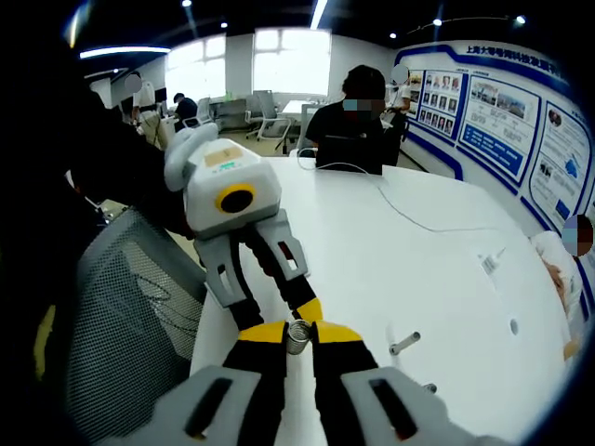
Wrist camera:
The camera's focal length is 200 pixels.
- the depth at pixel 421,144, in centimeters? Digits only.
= 277.0
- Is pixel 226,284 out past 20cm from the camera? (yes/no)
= No
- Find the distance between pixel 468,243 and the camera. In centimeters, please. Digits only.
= 36.8
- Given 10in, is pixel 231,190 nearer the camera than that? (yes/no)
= Yes
